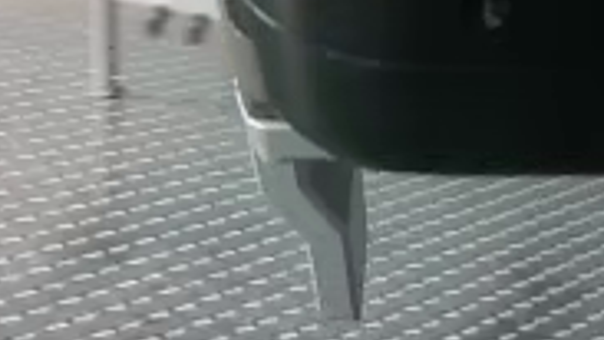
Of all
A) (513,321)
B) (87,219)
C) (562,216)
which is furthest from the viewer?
(562,216)

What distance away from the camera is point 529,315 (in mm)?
520

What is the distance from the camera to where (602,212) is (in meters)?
0.627

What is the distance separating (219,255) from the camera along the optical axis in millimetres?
534

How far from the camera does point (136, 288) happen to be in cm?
50.1

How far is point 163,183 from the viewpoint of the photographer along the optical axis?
0.591m

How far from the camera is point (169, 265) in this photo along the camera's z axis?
1.709 feet

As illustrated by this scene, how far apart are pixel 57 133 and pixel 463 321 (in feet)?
0.883

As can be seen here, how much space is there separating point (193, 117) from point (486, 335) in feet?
0.849

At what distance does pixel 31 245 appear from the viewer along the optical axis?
0.522 meters

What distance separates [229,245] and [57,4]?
1.056ft

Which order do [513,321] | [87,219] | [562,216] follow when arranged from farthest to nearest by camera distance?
1. [562,216]
2. [87,219]
3. [513,321]

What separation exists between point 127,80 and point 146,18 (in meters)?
0.112

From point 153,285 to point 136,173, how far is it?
10.8 centimetres

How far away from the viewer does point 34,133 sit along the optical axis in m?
0.619

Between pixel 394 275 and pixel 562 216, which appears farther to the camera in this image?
pixel 562 216

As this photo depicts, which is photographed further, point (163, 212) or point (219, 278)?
point (163, 212)

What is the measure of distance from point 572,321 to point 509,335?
41mm

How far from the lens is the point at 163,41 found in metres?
0.762

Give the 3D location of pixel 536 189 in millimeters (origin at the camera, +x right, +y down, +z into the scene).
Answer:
(151, 12, 640)

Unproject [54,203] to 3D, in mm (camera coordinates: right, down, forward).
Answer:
(-129, 19, 558)

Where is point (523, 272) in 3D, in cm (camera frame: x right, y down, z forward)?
(12.4, 5.7, 55.6)
